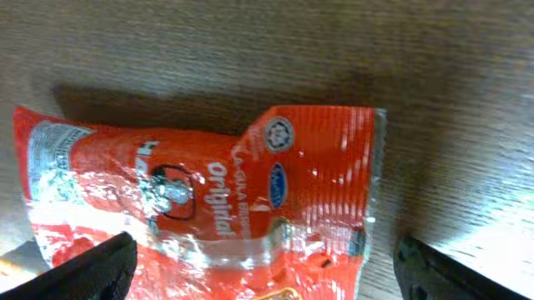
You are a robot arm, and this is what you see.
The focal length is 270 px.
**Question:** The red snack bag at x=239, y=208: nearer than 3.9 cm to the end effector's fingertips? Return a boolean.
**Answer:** true

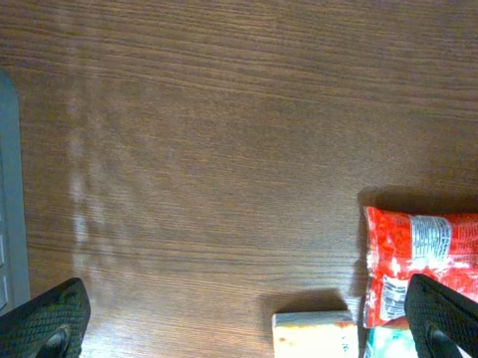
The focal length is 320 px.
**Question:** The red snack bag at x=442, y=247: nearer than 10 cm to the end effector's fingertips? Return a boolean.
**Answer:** false

